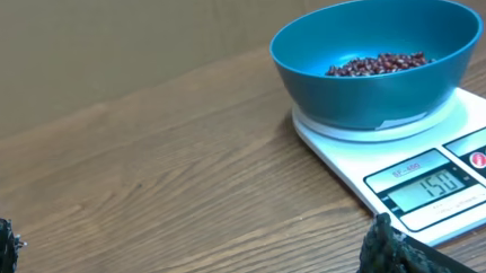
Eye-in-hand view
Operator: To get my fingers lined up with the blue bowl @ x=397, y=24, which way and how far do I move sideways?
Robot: 20.8 centimetres to the right
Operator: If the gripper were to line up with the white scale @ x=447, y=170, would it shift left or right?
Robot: Right
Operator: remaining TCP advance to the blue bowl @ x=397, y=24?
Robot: 30.4 centimetres
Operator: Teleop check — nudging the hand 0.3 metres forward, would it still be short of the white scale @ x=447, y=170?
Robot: Nope
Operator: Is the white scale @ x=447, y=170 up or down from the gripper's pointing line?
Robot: Down
